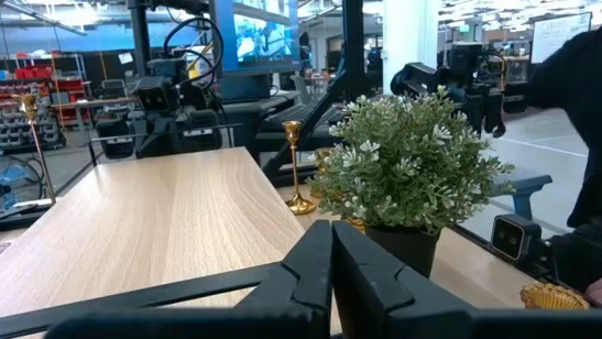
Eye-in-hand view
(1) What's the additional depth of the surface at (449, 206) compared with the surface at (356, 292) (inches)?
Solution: 9.2
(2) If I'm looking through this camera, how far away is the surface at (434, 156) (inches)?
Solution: 12.4
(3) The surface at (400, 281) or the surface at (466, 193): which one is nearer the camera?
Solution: surface at (400, 281)
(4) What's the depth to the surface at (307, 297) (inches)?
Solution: 2.4
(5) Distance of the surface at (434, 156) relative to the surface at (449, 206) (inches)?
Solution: 1.8
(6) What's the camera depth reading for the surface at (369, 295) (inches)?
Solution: 2.7
